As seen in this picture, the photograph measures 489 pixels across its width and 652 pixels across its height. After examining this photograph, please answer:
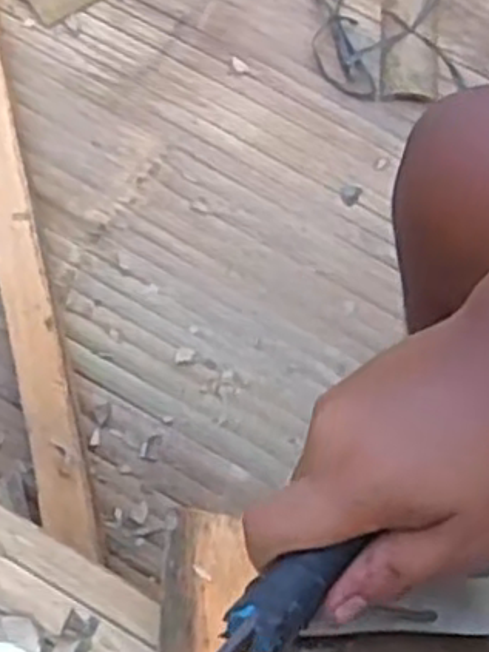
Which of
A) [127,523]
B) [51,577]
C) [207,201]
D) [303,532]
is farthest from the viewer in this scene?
[207,201]

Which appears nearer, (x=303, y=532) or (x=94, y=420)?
(x=303, y=532)

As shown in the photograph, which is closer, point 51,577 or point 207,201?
point 51,577

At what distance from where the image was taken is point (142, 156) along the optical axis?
3.564 ft

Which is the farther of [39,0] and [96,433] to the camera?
[39,0]

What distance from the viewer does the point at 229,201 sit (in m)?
1.066

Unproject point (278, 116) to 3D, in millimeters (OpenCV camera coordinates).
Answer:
(40, -244, 1106)

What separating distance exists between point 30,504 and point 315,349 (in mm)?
327

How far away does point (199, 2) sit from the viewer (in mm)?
1155

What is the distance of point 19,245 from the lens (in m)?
1.011

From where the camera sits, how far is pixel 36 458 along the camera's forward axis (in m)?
0.935

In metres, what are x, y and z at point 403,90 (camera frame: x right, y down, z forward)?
(0.183, -0.272, 1.094)

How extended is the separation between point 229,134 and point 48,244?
240 millimetres

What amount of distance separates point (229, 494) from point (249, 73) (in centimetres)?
49.4

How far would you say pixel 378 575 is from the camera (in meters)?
0.342

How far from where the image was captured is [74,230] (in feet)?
3.447

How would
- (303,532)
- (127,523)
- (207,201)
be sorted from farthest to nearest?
(207,201) → (127,523) → (303,532)

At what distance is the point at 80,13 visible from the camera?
3.736ft

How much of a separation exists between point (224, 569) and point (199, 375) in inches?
22.16

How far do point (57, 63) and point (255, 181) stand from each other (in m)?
0.275

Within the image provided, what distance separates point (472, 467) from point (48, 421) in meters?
0.664

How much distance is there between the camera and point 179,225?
1.055 m

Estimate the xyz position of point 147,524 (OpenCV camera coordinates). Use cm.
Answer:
(-9.5, 19.5, 94.7)
